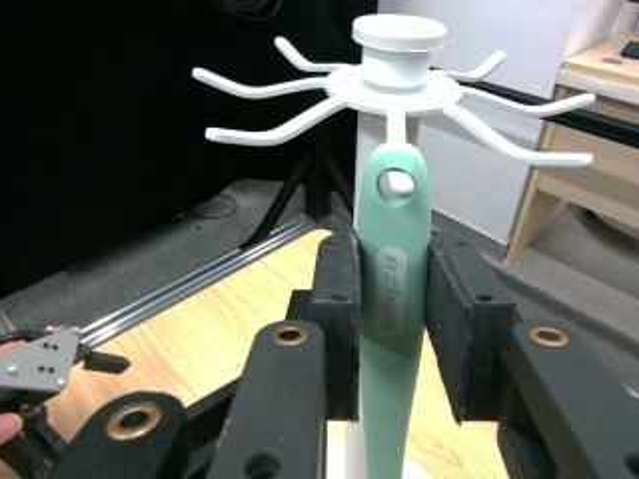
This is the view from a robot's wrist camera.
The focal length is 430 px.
1. camera to the spot at pixel <542, 238> distance pls
[A] 1.7m [B] 2.6m
[A] 1.7m
2. camera to the mint-green utensil at <392, 300> distance pls
Roughly is fine.
0.1m
3. camera to the spot at pixel <342, 36> distance pls
[A] 1.4m [B] 0.8m
[A] 1.4m
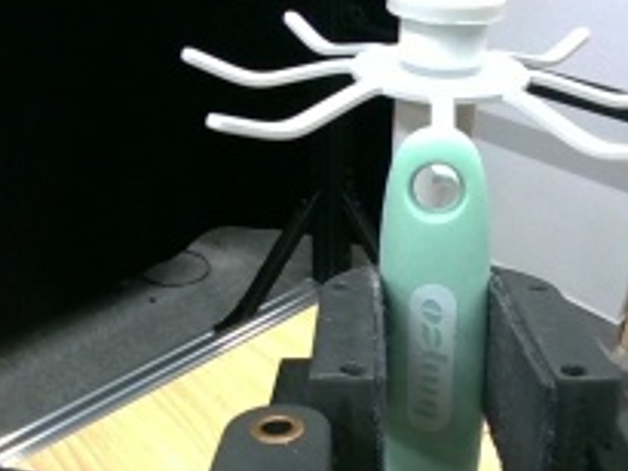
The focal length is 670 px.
4. camera to the spot at pixel <188, 191> distance pls
[A] 0.6m [B] 3.0m [C] 1.0m [D] 1.8m
[D] 1.8m
5. camera to the spot at pixel <157, 87> distance pls
[A] 1.6m [B] 2.9m [C] 0.9m
[A] 1.6m
6. camera to the spot at pixel <166, 313> distance pls
[A] 0.5m [B] 1.0m [C] 1.8m
[C] 1.8m
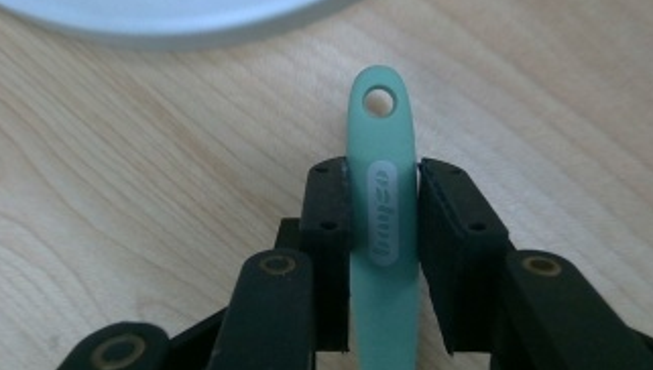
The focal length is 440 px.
7. camera to the spot at pixel <348, 127> distance pls
Roughly is fine.
0.1m
8. camera to the spot at pixel <424, 338> distance pls
Roughly is fine.
0.1m
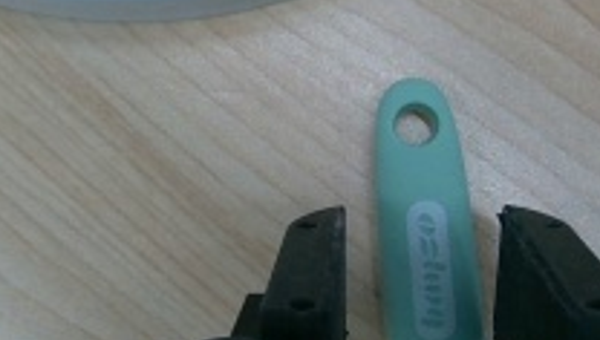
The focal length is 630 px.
9. camera to the teal utensil handle at <431, 306> distance pls
Roughly is fine.
0.1m
